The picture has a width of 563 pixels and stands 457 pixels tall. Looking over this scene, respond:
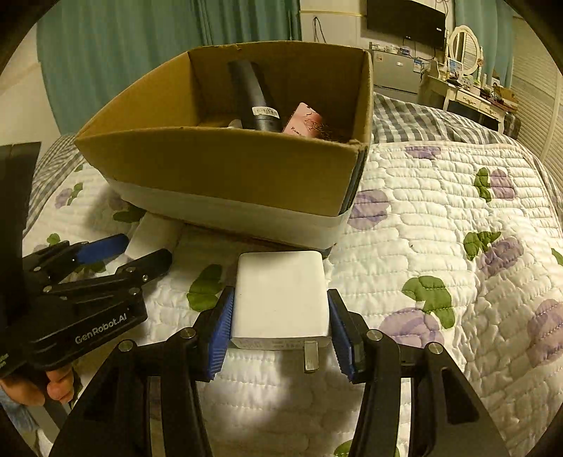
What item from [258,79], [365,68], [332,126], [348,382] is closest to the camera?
[348,382]

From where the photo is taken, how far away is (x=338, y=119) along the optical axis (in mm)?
229

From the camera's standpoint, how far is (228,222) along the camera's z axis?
0.462 feet

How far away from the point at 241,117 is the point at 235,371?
0.203m

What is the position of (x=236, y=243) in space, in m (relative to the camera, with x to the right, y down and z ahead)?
(-0.036, 0.006, 0.172)

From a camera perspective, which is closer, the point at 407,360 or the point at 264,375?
the point at 407,360

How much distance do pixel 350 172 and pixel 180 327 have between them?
0.468 ft

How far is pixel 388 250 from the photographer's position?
0.478ft

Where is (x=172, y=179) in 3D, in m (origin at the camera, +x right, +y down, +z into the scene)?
(-0.063, -0.033, 0.112)

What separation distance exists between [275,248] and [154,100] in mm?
213

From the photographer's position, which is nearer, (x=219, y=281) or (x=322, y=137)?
(x=219, y=281)

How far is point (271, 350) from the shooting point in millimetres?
115

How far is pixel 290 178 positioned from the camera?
0.090 m

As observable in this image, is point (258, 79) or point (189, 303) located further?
point (258, 79)

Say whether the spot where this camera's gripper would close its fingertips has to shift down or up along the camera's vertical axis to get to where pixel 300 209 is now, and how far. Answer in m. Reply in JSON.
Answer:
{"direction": "up", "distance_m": 0.050}

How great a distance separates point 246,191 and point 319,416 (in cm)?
13.2

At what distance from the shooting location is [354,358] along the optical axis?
0.068m

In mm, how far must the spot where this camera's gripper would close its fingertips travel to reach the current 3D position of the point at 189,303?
71

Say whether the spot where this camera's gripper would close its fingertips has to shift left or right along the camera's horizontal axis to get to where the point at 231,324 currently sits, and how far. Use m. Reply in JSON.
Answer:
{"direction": "left", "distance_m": 0.026}

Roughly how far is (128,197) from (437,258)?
0.849ft

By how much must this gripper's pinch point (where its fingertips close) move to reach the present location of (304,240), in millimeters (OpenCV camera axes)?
(14, -34, 7)

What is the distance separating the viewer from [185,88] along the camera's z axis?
0.697ft

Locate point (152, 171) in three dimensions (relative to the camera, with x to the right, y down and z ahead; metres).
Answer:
(-0.078, -0.039, 0.111)

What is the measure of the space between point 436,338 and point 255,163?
0.147 meters

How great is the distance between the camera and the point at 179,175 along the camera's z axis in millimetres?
108

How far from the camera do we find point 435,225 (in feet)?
0.497

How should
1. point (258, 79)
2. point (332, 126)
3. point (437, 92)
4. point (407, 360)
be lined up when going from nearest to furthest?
point (407, 360) < point (258, 79) < point (332, 126) < point (437, 92)
